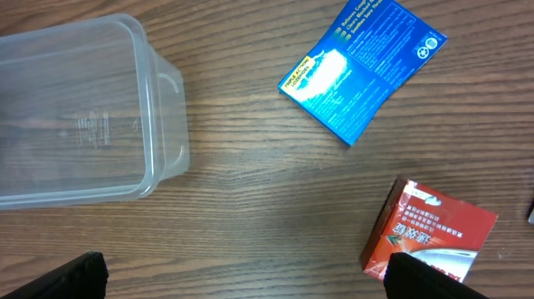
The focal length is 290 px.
Would the blue packet @ [380, 43] be on the right or left hand side of a person looking over the camera's shoulder? right
Which way should the red box @ [432, 226] slide to get farther from the centre of the photo, right or left? right
